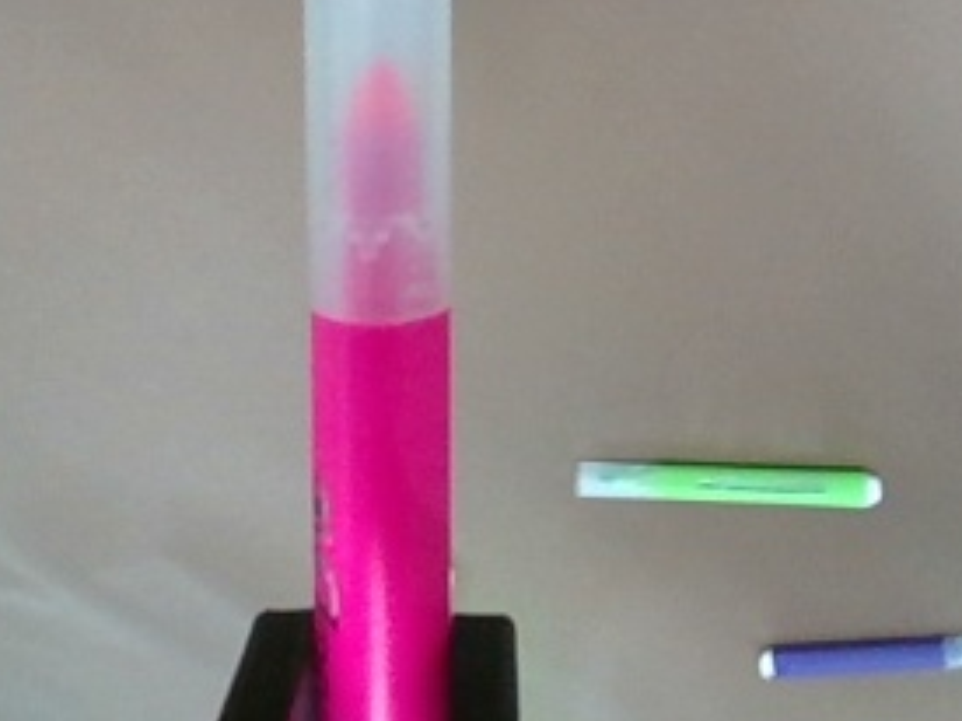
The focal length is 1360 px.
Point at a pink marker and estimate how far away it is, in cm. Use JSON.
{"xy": [379, 78], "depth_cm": 13.6}
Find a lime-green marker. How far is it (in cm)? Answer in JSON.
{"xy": [645, 481], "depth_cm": 59.6}
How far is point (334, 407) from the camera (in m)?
0.140
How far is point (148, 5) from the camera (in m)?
0.426
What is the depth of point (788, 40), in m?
0.411
